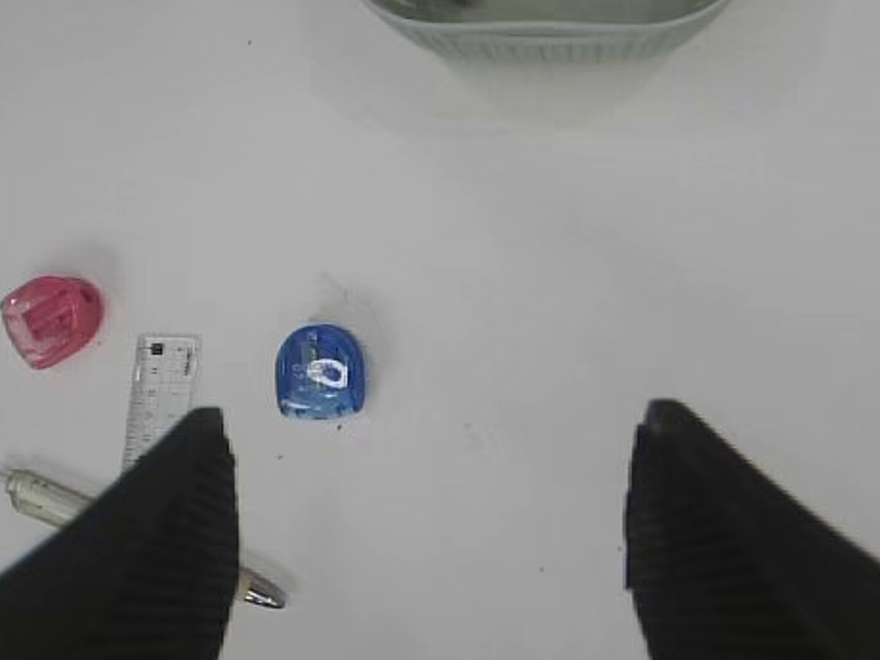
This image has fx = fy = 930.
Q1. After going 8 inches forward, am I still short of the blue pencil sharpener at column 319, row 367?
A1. Yes

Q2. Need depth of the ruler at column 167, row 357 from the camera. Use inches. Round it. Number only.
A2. 17

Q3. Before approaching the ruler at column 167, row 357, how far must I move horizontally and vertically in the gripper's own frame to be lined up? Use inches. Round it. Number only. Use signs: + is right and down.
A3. -5, 6

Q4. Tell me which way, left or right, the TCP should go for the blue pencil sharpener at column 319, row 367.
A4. left

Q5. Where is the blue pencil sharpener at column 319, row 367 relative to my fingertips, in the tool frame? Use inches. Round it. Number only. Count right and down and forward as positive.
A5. -2, 6, 10

